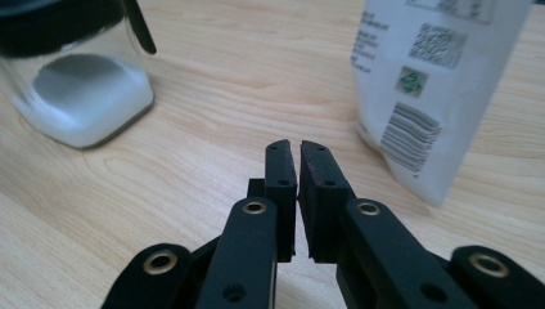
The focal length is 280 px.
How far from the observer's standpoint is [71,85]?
0.15 m

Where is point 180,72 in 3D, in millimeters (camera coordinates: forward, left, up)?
(253, 83, 74)

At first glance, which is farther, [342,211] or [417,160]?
[417,160]

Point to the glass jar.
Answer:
(80,97)

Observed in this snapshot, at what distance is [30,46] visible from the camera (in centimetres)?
12.5

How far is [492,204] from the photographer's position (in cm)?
15.1

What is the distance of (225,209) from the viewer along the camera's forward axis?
152 millimetres

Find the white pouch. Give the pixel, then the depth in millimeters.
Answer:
(429, 84), 127 millimeters

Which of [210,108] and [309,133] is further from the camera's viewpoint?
[210,108]

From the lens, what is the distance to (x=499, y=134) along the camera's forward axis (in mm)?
191

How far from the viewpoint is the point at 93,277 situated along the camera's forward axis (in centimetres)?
12.7

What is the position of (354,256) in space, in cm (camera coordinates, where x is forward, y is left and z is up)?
(6.8, -2.0, -2.5)

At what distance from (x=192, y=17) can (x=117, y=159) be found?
242 mm

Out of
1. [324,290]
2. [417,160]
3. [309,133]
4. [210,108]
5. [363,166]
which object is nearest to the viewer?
[324,290]

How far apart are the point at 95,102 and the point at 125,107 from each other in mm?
20

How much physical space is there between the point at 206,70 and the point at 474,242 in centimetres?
23.4

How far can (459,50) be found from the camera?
0.374 feet

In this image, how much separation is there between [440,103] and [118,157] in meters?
0.18

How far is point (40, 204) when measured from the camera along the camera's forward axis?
155mm
